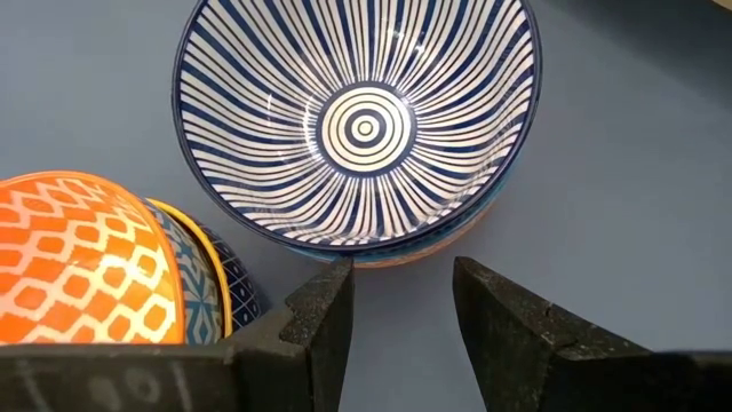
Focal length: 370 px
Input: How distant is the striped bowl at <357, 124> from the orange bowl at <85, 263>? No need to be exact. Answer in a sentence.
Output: I get 13 cm.
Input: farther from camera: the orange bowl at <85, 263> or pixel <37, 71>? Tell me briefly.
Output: Pixel <37, 71>.
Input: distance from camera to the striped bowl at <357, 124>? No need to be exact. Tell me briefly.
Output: Close to 17 cm.
